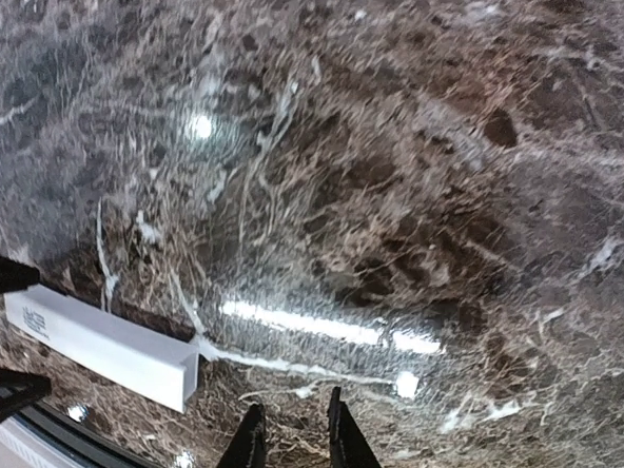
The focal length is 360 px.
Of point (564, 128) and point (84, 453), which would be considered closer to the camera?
point (564, 128)

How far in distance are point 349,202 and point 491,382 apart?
0.111 metres

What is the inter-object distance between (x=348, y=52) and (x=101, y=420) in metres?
0.281

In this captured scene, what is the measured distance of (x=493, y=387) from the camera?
0.495ft

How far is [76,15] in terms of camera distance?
167mm

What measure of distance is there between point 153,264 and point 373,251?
11.2 centimetres

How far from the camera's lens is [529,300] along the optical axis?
0.142m

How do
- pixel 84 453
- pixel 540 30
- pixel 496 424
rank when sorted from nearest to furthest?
pixel 540 30 < pixel 496 424 < pixel 84 453

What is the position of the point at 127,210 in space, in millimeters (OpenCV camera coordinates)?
(-99, -13, 176)

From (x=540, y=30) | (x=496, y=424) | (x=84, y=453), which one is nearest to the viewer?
(x=540, y=30)

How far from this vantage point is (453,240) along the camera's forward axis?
14.6 cm

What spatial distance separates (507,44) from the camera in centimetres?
12.8

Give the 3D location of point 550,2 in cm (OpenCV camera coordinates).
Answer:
(11.3, -10.7, 11.9)

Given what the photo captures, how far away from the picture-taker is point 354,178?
151 mm

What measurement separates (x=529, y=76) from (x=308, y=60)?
99mm

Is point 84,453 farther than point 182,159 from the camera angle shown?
Yes

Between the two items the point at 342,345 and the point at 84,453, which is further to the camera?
the point at 84,453

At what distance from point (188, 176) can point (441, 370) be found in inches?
5.98

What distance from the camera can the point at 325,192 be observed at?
15.4 cm

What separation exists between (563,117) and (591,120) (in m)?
0.016

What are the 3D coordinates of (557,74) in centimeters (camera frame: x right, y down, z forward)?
(11.0, -7.1, 12.5)

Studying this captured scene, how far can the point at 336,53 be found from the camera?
14.4cm

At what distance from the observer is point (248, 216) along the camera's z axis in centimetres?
16.3
